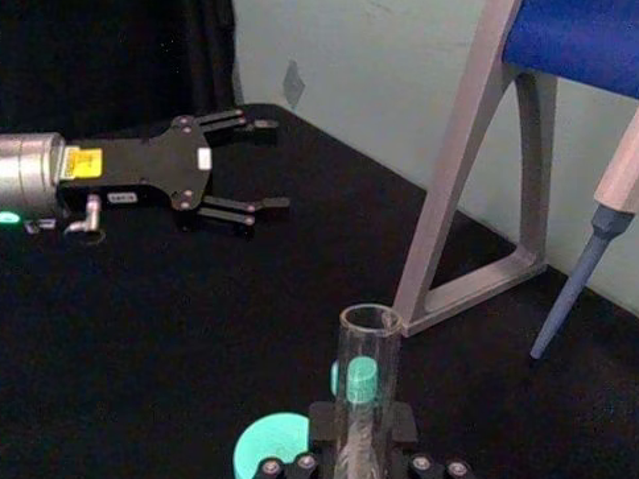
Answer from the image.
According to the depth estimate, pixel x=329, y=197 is 59.6 centimetres from the camera.
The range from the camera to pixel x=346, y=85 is 69.1 centimetres.
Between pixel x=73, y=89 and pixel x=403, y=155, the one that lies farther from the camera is pixel x=73, y=89.
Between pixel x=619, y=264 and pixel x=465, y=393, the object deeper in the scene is pixel x=619, y=264.
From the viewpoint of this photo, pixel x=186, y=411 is 34.6 centimetres away.
